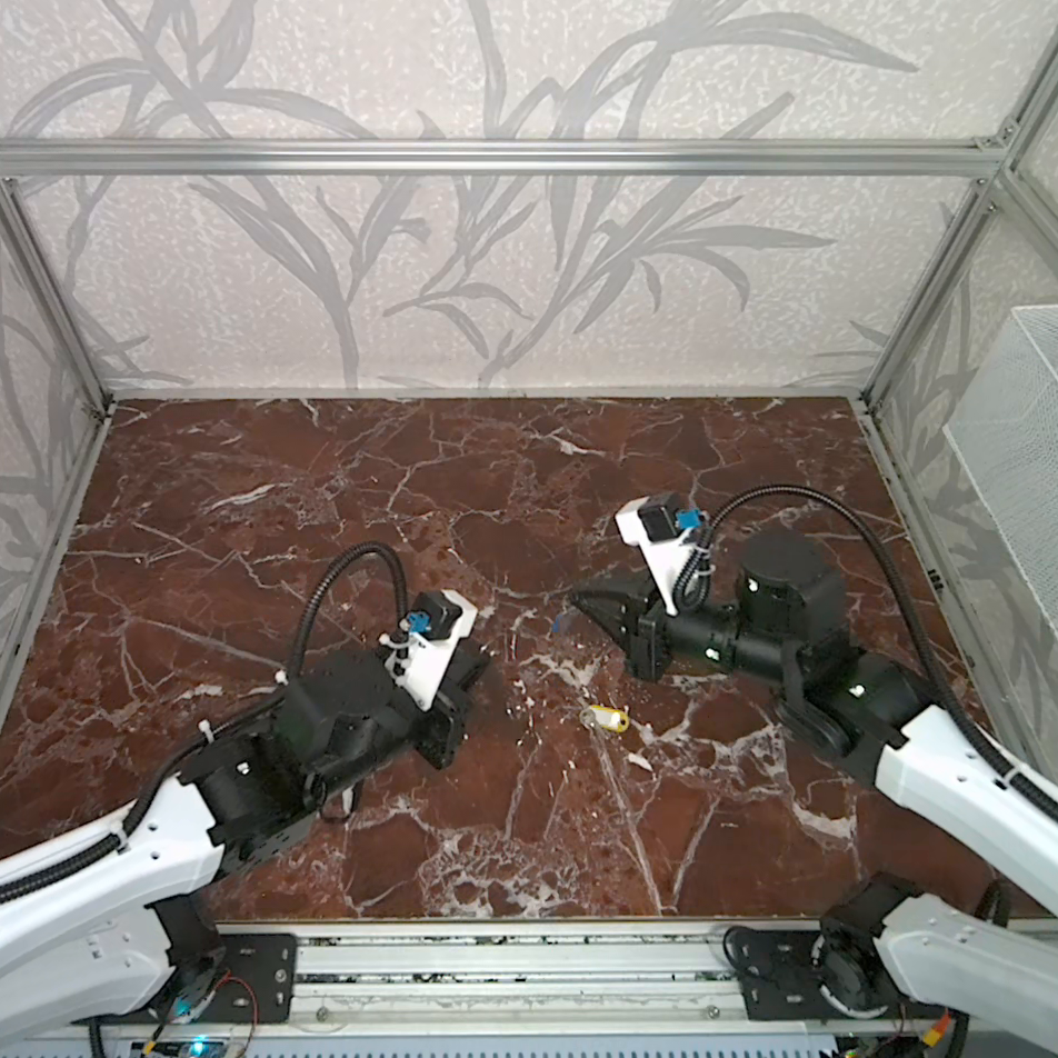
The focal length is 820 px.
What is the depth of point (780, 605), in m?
0.584
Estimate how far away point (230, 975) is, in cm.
74.9
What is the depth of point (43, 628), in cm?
99.4
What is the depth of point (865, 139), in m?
0.978
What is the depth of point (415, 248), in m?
1.092
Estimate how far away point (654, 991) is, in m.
0.750
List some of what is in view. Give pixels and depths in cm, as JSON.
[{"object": "aluminium base rail", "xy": [645, 974], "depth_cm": 77.0}]
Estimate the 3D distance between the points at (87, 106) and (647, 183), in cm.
67.1
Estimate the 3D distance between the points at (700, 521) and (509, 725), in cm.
39.2
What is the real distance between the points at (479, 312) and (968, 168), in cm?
62.2
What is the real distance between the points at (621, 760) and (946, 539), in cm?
59.1
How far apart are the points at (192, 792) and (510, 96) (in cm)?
78.6
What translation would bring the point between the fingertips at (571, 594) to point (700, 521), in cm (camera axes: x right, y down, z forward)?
8.5, -7.3, -10.6
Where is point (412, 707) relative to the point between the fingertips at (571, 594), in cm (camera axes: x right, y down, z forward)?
-14.1, 7.9, -8.2
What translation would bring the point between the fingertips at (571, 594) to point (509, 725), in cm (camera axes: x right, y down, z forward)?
-4.5, 17.3, 17.0
